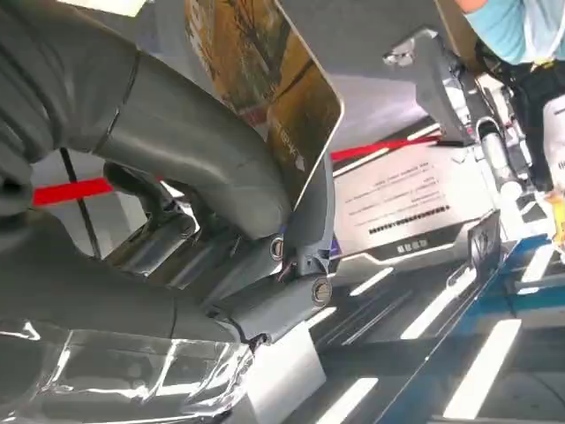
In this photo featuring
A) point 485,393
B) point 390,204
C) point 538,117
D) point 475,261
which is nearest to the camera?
point 538,117

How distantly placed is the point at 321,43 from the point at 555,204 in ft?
6.00

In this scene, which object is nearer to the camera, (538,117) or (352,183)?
(538,117)

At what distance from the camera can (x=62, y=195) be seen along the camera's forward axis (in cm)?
107.2

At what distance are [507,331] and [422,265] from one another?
182.19 inches

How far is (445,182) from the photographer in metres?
7.01

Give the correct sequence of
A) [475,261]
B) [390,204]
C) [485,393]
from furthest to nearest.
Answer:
[390,204] > [475,261] > [485,393]

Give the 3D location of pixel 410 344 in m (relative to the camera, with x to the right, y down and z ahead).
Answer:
(1.357, 1.413, 3.981)

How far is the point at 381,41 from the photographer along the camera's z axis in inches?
118.31

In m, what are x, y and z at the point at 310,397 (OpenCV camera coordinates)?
(0.284, 1.881, 3.826)

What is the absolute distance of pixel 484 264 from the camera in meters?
4.64

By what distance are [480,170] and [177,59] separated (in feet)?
22.60

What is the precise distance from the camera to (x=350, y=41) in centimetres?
278.7

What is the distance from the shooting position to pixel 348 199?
8.32m

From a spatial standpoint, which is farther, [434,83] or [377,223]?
[377,223]

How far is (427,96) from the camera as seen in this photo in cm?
311.9

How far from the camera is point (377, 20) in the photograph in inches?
103.53

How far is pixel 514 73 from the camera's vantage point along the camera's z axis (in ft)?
5.07

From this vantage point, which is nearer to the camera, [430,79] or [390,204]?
[430,79]

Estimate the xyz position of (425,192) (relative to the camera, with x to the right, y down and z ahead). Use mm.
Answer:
(2773, -384, 7262)

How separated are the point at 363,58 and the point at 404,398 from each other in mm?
2664

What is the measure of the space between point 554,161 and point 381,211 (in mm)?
6511

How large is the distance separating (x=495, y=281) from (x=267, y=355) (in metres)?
2.98
